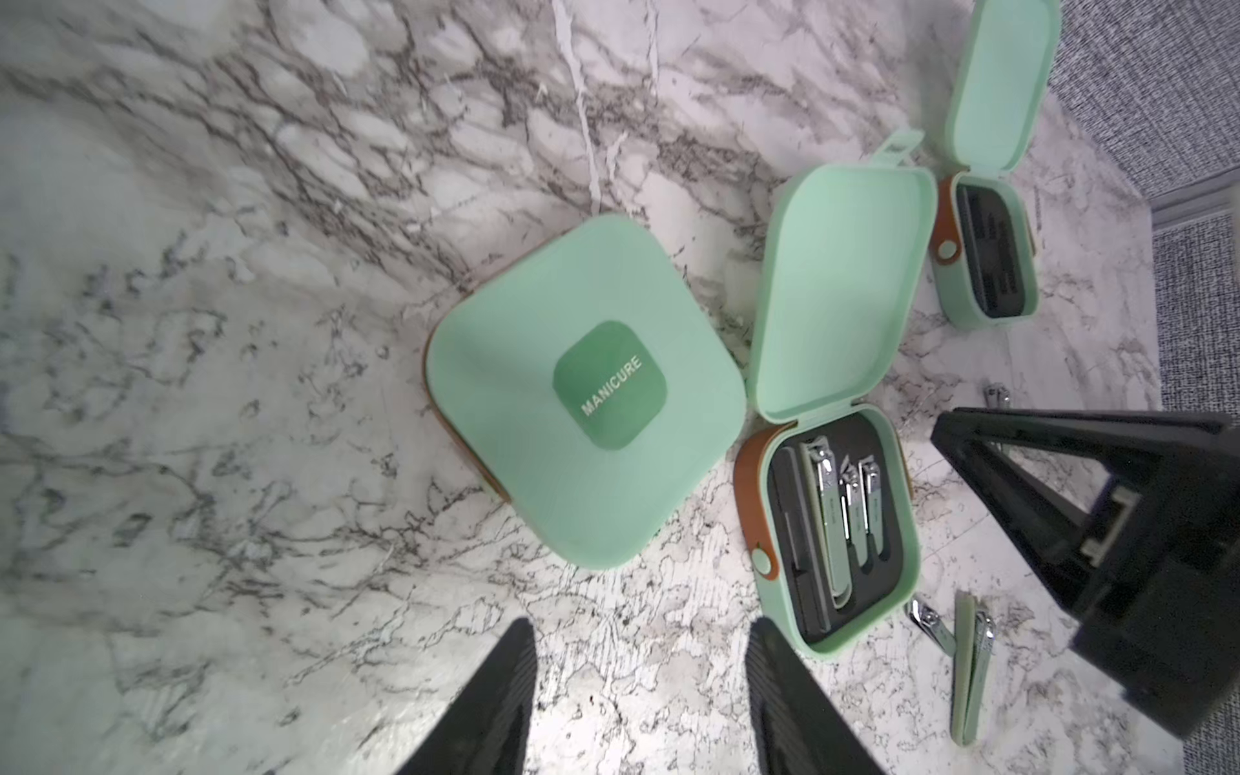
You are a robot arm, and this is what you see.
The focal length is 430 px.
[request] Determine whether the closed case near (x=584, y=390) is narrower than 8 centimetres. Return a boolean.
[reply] False
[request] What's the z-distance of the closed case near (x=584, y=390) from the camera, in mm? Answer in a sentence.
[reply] The depth of the closed case near (x=584, y=390) is 156 millimetres.
